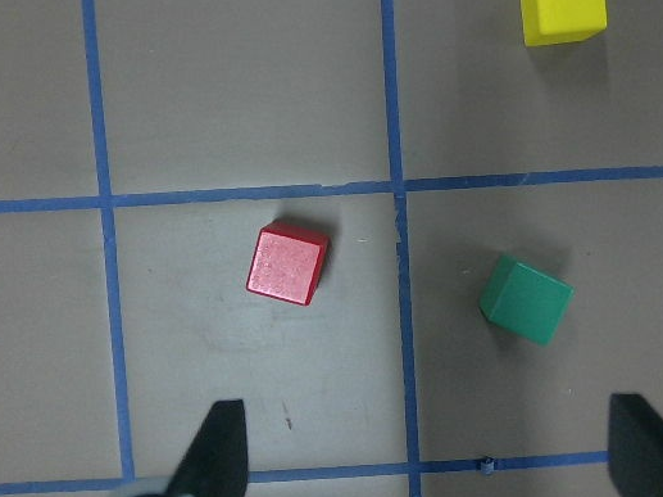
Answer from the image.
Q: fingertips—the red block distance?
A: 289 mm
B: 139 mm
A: A
